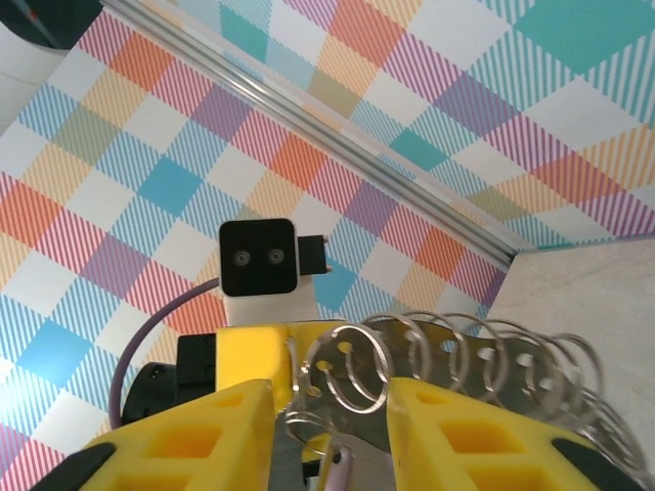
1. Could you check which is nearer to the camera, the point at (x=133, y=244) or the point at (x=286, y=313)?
The point at (x=286, y=313).
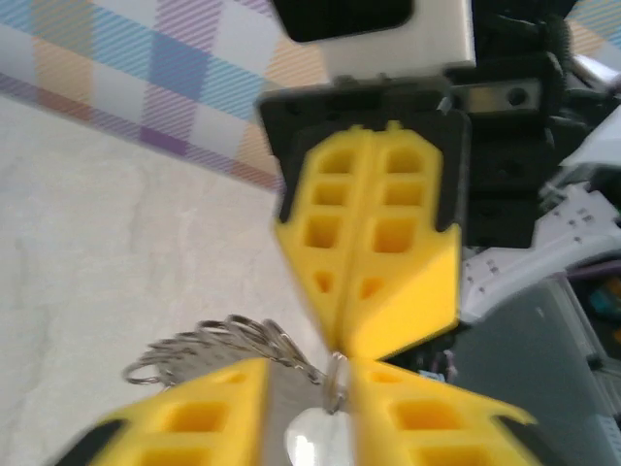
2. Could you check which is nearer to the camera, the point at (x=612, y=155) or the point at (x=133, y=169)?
The point at (x=612, y=155).
